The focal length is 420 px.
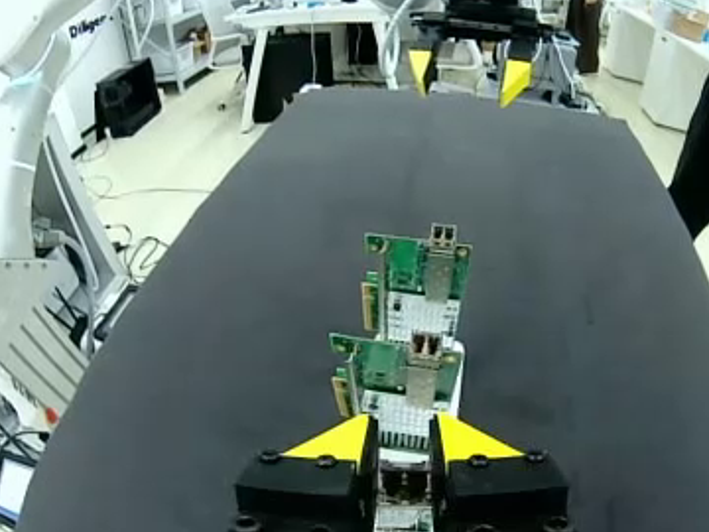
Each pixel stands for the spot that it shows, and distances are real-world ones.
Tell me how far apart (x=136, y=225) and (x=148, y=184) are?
407mm

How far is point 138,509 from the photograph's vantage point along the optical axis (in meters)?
0.27

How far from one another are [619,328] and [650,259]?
0.13 m

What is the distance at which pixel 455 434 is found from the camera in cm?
9.6

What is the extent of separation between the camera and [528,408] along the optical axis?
0.30 metres

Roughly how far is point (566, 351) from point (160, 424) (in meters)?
0.37

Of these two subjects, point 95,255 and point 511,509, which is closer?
point 511,509

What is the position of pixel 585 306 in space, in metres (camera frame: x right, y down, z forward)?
(0.229, 0.041, 0.370)

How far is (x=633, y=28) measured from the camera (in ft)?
8.80

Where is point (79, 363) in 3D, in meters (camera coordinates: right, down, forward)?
(-0.547, 0.185, 0.673)

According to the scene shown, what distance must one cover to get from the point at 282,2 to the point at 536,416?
101.54 inches

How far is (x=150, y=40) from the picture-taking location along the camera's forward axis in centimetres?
316.7

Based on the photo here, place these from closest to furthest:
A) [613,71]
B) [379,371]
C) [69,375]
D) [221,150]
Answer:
[379,371] → [69,375] → [221,150] → [613,71]

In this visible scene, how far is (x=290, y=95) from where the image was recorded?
98.01 inches

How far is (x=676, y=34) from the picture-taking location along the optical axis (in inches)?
75.87

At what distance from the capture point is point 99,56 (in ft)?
9.42

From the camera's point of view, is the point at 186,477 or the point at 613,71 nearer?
the point at 186,477

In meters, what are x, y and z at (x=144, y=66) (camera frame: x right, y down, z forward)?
(-1.764, -1.593, 2.805)

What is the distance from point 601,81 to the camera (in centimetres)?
297.8

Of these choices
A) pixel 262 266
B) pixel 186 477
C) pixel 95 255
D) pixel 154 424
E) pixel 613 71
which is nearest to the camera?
pixel 186 477

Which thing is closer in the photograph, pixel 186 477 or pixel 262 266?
pixel 186 477

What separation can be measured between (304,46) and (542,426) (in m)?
2.51

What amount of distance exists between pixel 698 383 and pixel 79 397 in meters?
0.61
